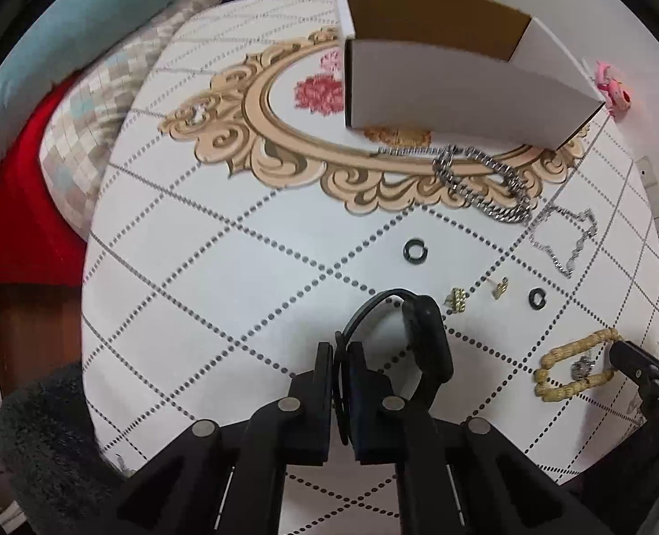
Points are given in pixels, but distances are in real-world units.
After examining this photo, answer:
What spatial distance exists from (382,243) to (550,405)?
0.155m

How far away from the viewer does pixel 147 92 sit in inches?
7.48

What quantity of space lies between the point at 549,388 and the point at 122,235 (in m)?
0.304

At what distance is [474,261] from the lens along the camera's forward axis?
5.55 inches

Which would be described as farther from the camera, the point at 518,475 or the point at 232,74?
the point at 232,74

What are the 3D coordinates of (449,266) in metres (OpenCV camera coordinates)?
(0.066, -0.001, 0.141)

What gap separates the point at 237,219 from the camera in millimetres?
153

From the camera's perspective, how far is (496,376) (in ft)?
0.415

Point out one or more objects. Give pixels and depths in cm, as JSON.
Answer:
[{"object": "apparently empty open box", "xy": [449, 92], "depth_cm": 12.5}]

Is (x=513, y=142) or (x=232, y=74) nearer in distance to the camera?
(x=513, y=142)

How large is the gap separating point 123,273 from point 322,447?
0.170 metres

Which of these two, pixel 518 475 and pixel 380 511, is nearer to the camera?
pixel 518 475

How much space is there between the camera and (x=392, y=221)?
148mm

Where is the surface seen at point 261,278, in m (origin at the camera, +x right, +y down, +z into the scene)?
(-0.036, 0.006, 0.145)

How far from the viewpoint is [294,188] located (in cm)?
15.5

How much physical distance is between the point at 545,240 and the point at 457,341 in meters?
0.095

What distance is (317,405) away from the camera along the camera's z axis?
7.7 cm

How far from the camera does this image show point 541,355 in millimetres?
126
